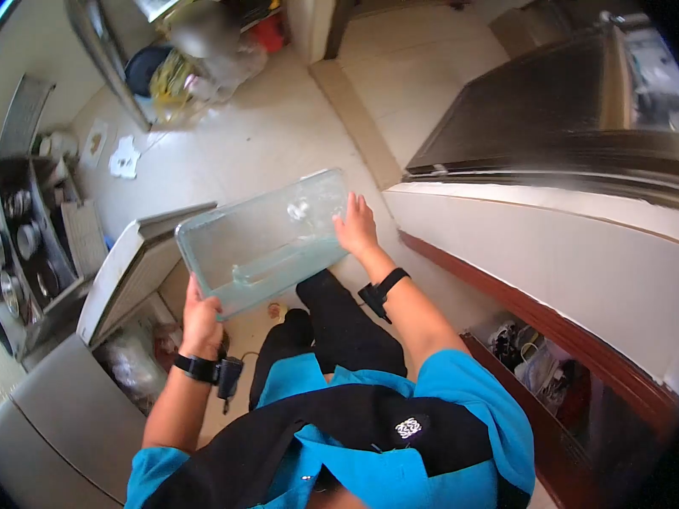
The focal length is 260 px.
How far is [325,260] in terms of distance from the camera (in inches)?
21.35

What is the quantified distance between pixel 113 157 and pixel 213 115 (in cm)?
67.1

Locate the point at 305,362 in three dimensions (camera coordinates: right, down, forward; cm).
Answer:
(-6.6, 21.8, 49.1)

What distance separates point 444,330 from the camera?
356mm

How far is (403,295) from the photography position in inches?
16.40

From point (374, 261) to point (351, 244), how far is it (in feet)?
0.20

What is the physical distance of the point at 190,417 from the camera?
306 millimetres

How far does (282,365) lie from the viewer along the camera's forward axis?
507mm

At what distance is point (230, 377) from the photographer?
1.155 feet

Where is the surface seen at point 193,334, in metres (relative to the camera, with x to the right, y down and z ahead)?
(-0.226, 0.127, 0.348)

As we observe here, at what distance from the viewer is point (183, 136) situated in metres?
0.97

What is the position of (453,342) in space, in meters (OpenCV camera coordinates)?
(0.171, 0.131, 0.348)

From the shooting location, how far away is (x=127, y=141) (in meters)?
0.94

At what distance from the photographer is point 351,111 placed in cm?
107.1
